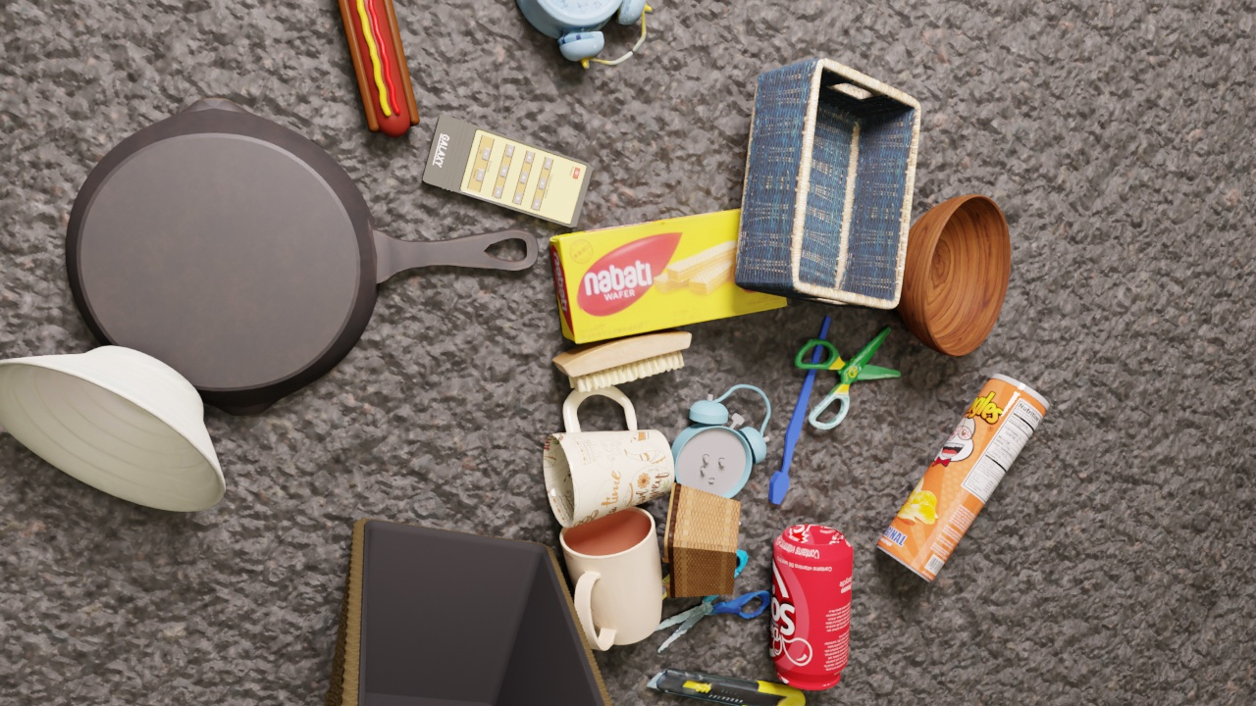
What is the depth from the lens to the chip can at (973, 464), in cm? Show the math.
Edge pixels: (1025, 384), (902, 564)
Real size across the line of sight ≈ 21.8 cm
Size in pixels = √((1025 - 902)² + (564 - 384)²) = 218 px
Focal length ≈ 900 px
Depth = focal length · real size / size in pixels = 900 · 21.8 / 218 = 90.0 cm
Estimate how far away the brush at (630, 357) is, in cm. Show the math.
Edge pixels: (555, 367), (691, 334)
Real size across the line of sight ≈ 12.2 cm
Size in pixels = √((691 - 555)² + (367 - 334)²) = 140 px
Depth = focal length · real size / size in pixels = 900 · 12.2 / 140 = 78.4 cm
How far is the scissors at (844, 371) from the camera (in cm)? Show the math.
Edge pixels: (796, 354), (890, 332)
Real size across the line of sight ≈ 9.3 cm
Size in pixels = √((890 - 796)² + (354 - 332)²) = 97 px
Depth = focal length · real size / size in pixels = 900 · 9.3 / 97 = 86.3 cm
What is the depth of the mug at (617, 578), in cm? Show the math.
Edge pixels: (604, 515), (634, 643)
Real size across the line of sight ≈ 11.5 cm
Size in pixels = √((634 - 604)² + (643 - 515)²) = 131 px
Depth = focal length · real size / size in pixels = 900 · 11.5 / 131 = 79.0 cm
